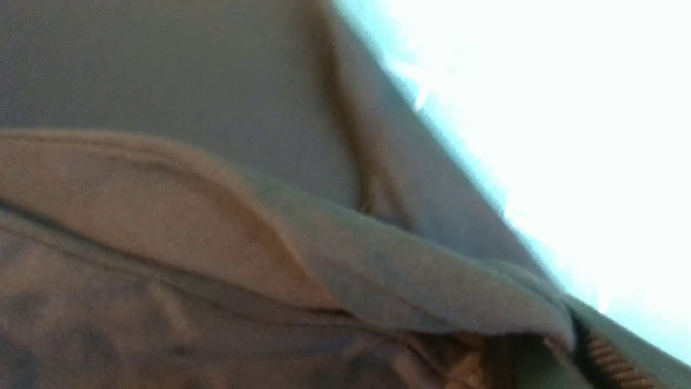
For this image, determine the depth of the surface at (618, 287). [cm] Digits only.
17.8
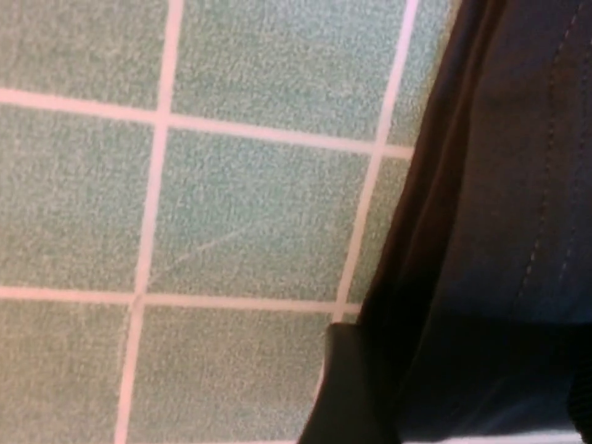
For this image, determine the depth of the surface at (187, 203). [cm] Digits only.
11.4
